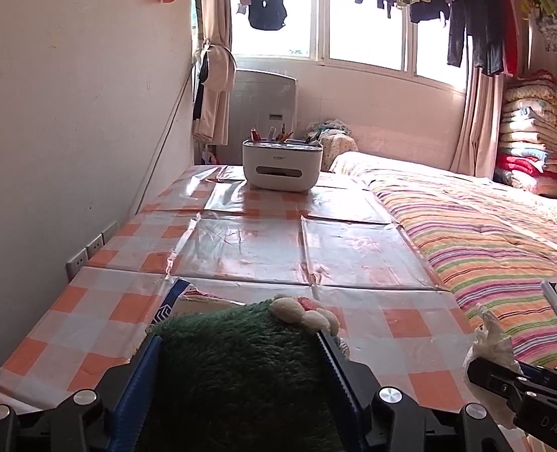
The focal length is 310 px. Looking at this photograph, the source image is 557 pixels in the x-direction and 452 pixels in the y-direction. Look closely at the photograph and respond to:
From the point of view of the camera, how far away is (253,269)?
1.453ft

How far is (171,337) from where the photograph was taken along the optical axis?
0.326ft

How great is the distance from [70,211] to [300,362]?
70.6cm

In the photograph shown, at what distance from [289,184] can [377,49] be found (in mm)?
2288

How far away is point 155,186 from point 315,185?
62.2 cm

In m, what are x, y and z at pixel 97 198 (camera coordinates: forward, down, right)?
(0.720, -0.085, -0.474)

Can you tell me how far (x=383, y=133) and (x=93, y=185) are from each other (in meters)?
2.456

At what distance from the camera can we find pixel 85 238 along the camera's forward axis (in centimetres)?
66.7

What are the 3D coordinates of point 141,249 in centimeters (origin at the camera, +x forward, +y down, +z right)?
(46.5, 3.6, -22.1)

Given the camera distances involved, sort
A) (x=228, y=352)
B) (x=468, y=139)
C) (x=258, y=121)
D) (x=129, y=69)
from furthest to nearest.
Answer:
(x=468, y=139) > (x=258, y=121) > (x=129, y=69) > (x=228, y=352)

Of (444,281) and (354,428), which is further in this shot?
(444,281)

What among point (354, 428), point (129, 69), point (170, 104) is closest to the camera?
point (354, 428)

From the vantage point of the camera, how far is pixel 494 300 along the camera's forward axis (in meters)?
0.408

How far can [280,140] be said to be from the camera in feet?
2.692

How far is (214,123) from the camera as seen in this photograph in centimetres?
163.3

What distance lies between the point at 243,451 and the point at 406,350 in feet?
0.938

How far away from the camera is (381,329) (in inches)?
13.46

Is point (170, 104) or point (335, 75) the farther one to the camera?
point (335, 75)

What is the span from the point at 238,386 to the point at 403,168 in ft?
4.302

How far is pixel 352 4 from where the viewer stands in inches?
84.56

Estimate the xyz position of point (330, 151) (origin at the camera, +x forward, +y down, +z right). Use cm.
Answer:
(223.5, -55.5, 38.9)

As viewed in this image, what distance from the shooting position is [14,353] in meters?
0.223
